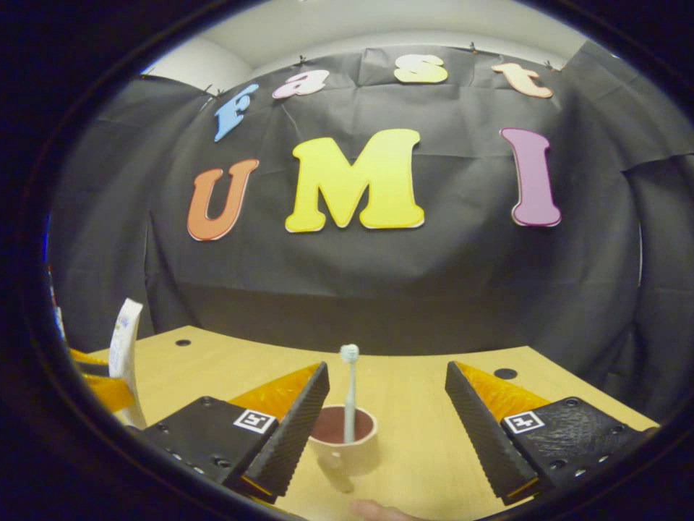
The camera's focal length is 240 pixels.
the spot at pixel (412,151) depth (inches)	20.5
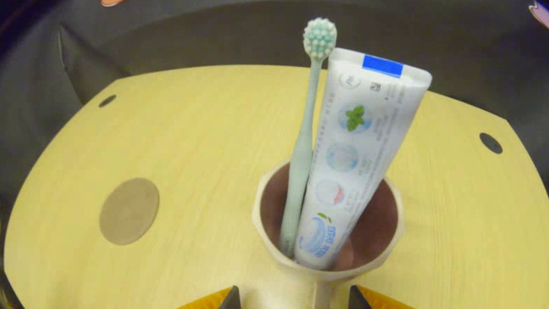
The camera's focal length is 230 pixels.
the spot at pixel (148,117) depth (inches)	13.8
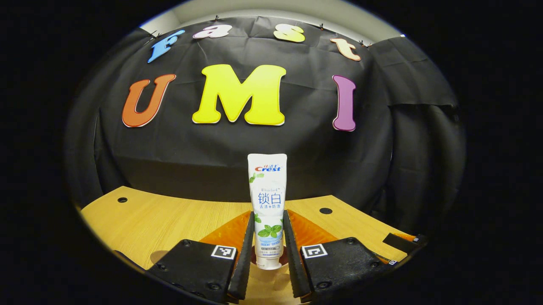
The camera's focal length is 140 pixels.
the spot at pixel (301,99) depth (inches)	19.0
